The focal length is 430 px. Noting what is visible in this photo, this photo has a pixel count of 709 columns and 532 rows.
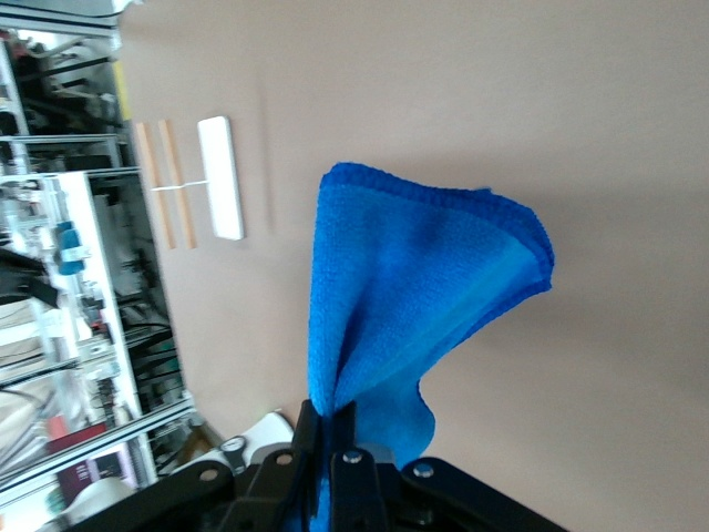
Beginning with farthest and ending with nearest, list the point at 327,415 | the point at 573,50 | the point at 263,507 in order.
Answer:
the point at 573,50
the point at 327,415
the point at 263,507

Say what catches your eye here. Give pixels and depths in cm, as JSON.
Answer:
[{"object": "towel", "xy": [421, 288], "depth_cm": 14.7}]

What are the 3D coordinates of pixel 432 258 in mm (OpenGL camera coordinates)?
(26, 3, -148)

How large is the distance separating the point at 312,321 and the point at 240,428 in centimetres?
111.2

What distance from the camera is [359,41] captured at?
20.89 inches

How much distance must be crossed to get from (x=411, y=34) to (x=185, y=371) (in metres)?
1.27

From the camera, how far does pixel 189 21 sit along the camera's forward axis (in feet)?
2.79

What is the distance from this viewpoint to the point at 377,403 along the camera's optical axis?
152 millimetres

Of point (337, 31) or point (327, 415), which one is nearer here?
point (327, 415)

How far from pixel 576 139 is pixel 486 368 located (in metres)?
0.26

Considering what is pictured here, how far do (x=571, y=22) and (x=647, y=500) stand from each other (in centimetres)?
43.0

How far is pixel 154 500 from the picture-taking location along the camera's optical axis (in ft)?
0.33

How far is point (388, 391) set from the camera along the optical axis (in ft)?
0.51

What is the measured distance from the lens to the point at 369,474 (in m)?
0.11

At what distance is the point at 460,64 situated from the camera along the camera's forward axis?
1.432 ft

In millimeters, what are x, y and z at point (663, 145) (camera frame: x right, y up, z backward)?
(236, 94, -327)

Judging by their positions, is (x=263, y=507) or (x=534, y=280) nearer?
(x=263, y=507)

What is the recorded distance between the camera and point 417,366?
15.4 centimetres
